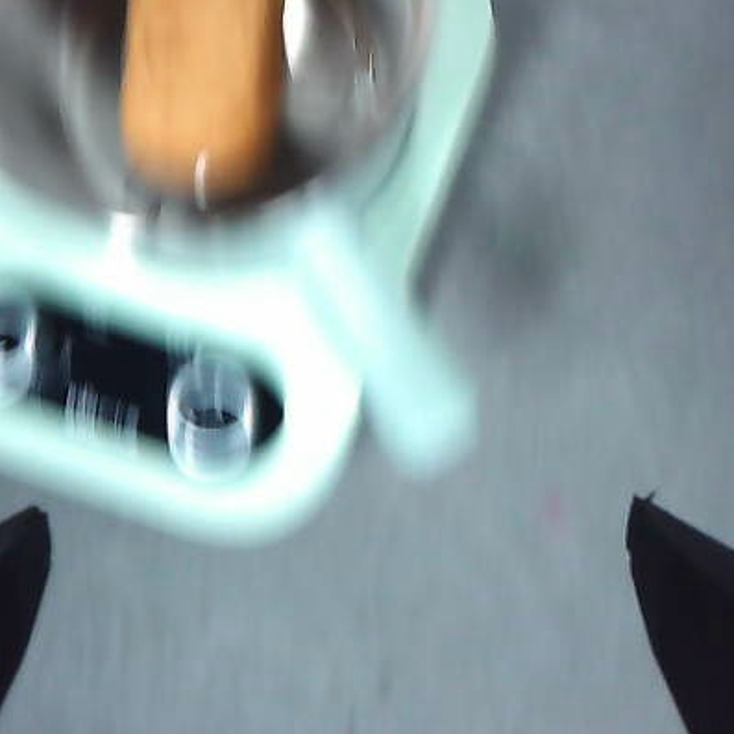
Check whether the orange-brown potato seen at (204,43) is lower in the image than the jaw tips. no
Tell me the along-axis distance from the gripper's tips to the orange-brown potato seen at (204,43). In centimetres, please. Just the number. 16.2
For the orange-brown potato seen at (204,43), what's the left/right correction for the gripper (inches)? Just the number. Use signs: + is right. -1.6
